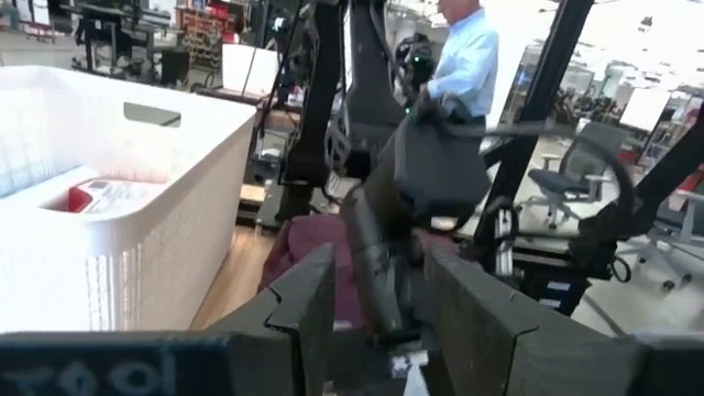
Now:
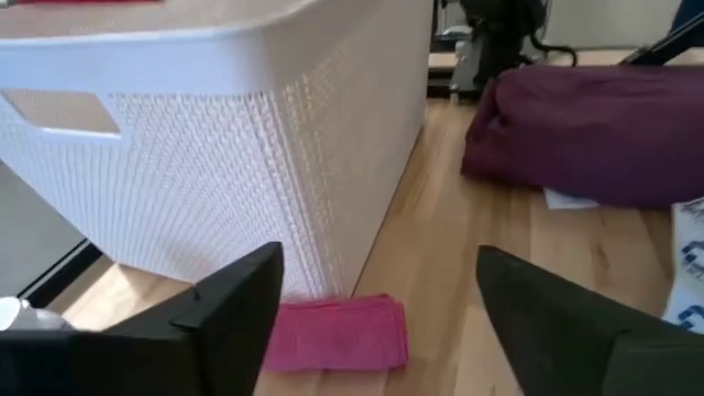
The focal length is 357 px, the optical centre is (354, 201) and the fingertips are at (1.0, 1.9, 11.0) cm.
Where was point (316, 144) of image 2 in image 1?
[137, 289]
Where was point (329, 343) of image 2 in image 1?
out of view
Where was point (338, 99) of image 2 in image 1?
[160, 252]
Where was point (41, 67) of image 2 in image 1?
out of view
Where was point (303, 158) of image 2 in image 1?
[123, 301]
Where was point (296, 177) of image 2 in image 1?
[115, 314]
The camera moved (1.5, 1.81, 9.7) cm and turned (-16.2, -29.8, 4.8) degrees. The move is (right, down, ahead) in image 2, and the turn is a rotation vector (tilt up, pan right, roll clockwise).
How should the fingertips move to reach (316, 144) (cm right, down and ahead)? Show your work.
In image 1: (137, 289)
Lens distortion: small
With the camera's turn undone = (137, 289) rotated by (16.2, 29.8, -4.8) degrees = (351, 187)
Parallax in y = 187 - 144 = 43 px
Pixels from centre = 187 - 201 = -14 px
Depth = (focal length × move down - pixels from centre × move ahead) / parallax = (357 × 1.81 - (-14) × 9.7) / 43 = (646.17 - (-135.8)) / 43 = 781.97 / 43 = 18.2 cm
Right of the camera = (x - centre x) × depth / focal length = (316 - 354) × 18.2 / 357 = -1.9 cm
Down from the camera = (y - centre y) × depth / focal length = (144 - 201) × 18.2 / 357 = -2.9 cm
From the fingertips = (right, down, depth) - fingertips = (-1.9, -2.9, 18.2) - (1.0, 1.9, 11.0) = (-2.9, -4.8, 7.2) cm
Between the fingers? no
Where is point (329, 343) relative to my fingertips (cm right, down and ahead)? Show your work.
In image 1: out of view, so can't triangulate
Depth ≈ 23.6 cm
Right of the camera = (x - centre x) × depth / focal length = (329 - 354) × 23.6 / 357 = -1.7 cm
Down from the camera = (y - centre y) × depth / focal length = (343 - 201) × 23.6 / 357 = 9.4 cm
From the fingertips = (right, down, depth) - fingertips = (-1.7, 9.4, 23.6) - (1.0, 1.9, 11.0) = (-2.7, 7.5, 12.6) cm
Between the fingers? no
